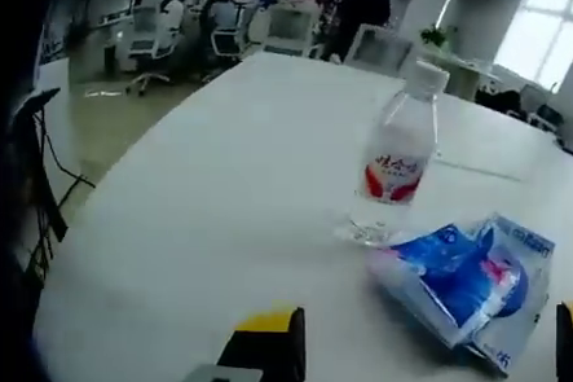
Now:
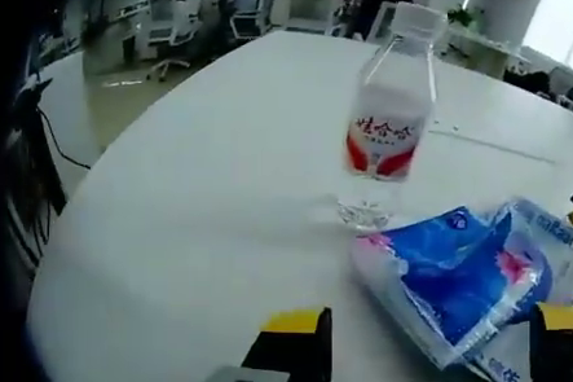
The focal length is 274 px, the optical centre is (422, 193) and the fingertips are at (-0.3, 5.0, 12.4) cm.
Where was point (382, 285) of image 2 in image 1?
[400, 287]
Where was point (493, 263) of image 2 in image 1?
[479, 269]
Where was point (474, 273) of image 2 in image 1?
[465, 277]
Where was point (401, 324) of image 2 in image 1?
[418, 315]
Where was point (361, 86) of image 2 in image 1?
[379, 127]
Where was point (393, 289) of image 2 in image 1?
[412, 288]
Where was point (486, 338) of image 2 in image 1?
[481, 326]
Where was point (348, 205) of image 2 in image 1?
[361, 224]
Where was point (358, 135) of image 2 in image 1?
[377, 169]
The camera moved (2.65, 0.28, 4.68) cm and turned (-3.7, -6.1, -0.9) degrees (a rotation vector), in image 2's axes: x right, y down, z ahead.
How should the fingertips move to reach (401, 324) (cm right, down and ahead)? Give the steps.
Same point in image 1: (418, 315)
Lens distortion: small
With the camera's turn undone = (418, 315) rotated by (3.7, 6.1, 0.9) degrees = (445, 295)
Shift in x = 445 − 401 = 44 px
Pixels from centre = 445 − 422 = 23 px
Depth = (focal length × move right − pixels from centre × move ahead) / shift = (274 × 2.65 − 23 × 4.68) / 44 = (726.1 − 107.64) / 44 = 618.46 / 44 = 14.1 cm
Right of the camera ≈ -1.2 cm
Down from the camera ≈ 7.4 cm
Offset = (right, down, depth) − fingertips = (-1.2, 7.4, 14.1) − (-0.3, 5.0, 12.4) = (-0.9, 2.4, 1.7) cm
Would the fingertips close on that exact spot? no
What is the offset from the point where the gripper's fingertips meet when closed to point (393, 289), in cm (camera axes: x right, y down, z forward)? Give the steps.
Same point in image 1: (412, 288)
Lens distortion: small
With the camera's turn undone = (412, 288) rotated by (3.7, 6.1, 0.9) degrees = (440, 269)
Shift in x = 440 − 393 = 47 px
Pixels from centre = 440 − 422 = 18 px
Depth = (focal length × move right − pixels from centre × move ahead) / shift = (274 × 2.65 − 18 × 4.68) / 47 = (726.1 − 84.24) / 47 = 641.86 / 47 = 13.7 cm
Right of the camera ≈ -1.5 cm
Down from the camera ≈ 5.0 cm
Offset = (right, down, depth) − fingertips = (-1.5, 5.0, 13.7) − (-0.3, 5.0, 12.4) = (-1.2, 0.0, 1.3) cm
Would the fingertips close on that exact spot? maybe
